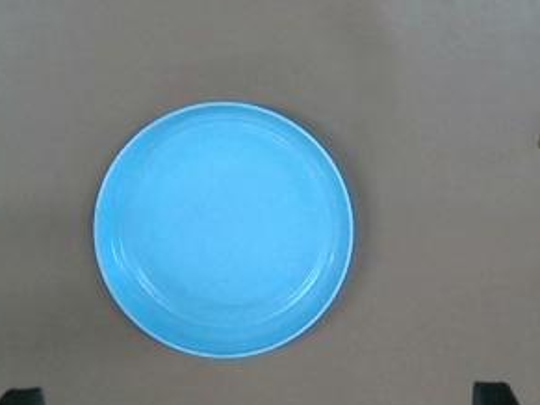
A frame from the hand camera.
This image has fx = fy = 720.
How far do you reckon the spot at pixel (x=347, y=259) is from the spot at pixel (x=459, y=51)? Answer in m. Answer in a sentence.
The straight-line distance between the spot at pixel (x=347, y=259) and the spot at pixel (x=459, y=51) is 0.184 m.

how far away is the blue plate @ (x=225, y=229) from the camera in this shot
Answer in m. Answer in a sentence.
The distance from the camera to the blue plate @ (x=225, y=229) is 0.575 m.

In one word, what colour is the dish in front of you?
Blue

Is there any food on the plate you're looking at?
No, it's empty.

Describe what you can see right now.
An empty, round blue plate sits on a plain brownish-grey surface, with the dark tips of my gripper at the bottom corners.

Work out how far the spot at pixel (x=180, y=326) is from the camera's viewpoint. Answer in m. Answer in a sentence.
The z-distance from the camera to the spot at pixel (x=180, y=326) is 0.583 m.

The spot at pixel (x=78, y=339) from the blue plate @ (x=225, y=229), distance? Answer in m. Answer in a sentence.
Measured in 3D, the distance from the spot at pixel (x=78, y=339) to the blue plate @ (x=225, y=229) is 0.150 m.

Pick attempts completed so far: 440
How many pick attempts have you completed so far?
440 pick attempts

